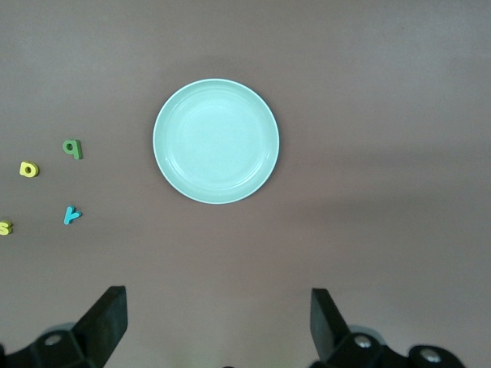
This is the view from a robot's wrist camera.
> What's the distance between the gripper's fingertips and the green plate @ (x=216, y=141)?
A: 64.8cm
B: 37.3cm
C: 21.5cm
B: 37.3cm
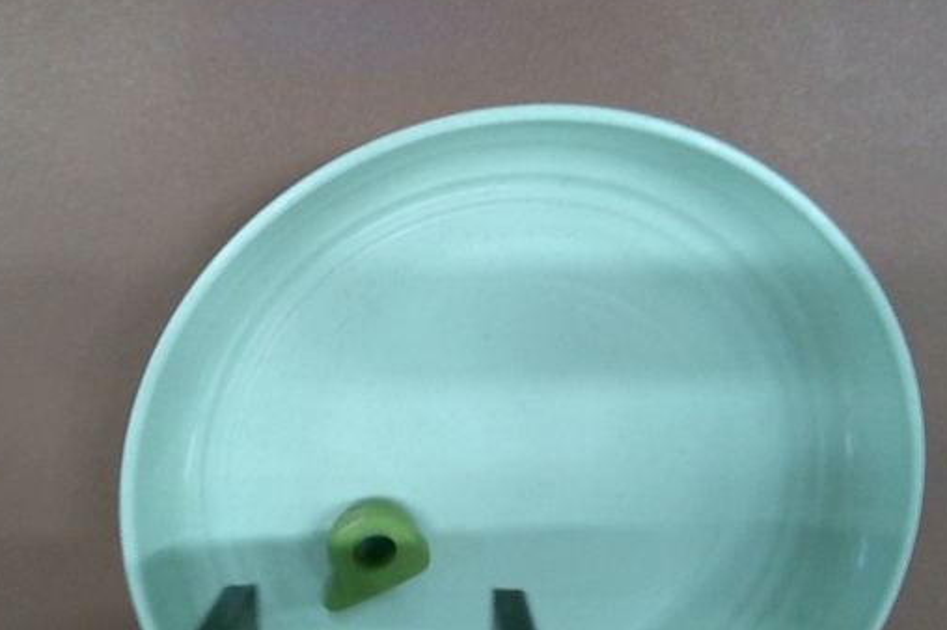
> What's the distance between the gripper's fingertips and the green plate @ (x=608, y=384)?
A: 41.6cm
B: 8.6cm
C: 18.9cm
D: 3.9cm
B: 8.6cm
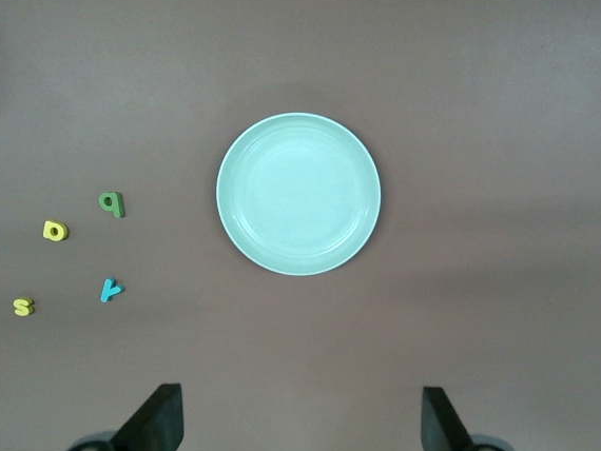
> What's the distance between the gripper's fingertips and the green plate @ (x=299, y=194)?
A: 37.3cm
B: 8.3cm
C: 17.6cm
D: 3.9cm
A: 37.3cm
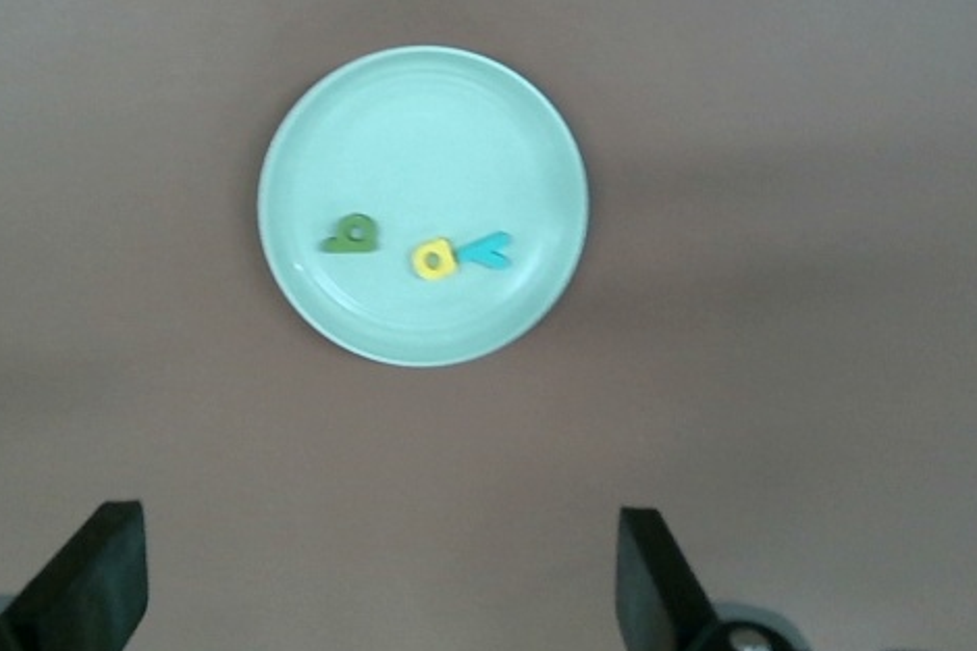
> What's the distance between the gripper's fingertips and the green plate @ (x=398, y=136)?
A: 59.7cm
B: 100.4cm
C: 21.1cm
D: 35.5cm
D: 35.5cm
